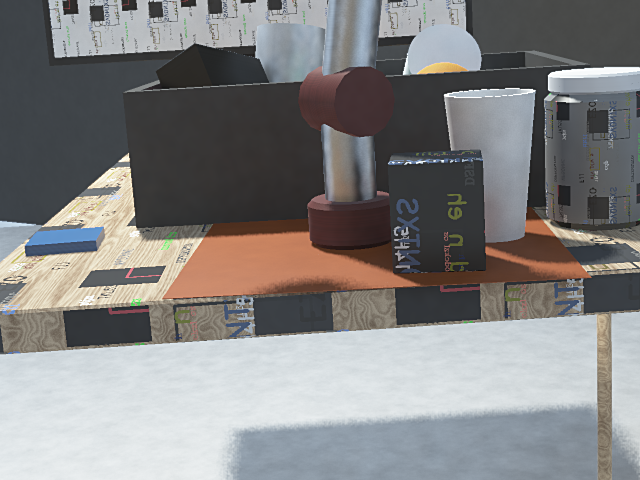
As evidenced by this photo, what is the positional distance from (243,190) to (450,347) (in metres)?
2.283

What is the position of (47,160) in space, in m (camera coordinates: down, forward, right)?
(-0.405, 5.364, -1.388)

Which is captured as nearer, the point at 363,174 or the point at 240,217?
the point at 363,174

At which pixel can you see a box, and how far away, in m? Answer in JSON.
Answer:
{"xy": [437, 211], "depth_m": 0.703}

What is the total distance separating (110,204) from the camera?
1068 millimetres

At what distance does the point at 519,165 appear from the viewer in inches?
30.65

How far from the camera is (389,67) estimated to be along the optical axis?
1.180m

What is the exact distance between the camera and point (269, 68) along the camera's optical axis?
1.088m

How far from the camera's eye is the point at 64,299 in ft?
2.316

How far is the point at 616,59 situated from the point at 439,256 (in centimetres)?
302.6

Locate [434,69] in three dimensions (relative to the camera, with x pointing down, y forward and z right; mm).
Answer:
(-153, 944, 103)

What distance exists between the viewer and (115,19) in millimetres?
1450

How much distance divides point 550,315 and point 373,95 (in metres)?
0.211

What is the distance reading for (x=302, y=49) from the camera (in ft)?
3.555

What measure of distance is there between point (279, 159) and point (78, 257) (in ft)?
0.644

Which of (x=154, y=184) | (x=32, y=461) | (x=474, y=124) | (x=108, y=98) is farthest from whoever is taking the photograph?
(x=108, y=98)

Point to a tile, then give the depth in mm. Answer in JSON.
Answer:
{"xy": [65, 241], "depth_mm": 853}

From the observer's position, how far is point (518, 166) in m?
0.778

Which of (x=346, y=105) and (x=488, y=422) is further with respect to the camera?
(x=488, y=422)
